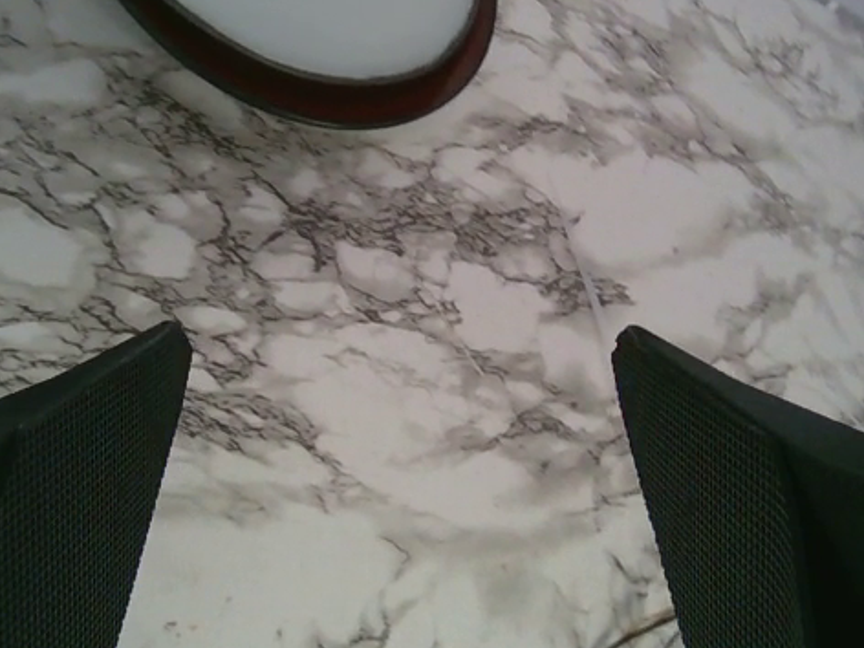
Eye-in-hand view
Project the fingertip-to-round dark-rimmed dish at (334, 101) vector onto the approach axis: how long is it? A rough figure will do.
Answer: roughly 151 millimeters
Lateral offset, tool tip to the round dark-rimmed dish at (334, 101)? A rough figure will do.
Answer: 24 millimeters to the left
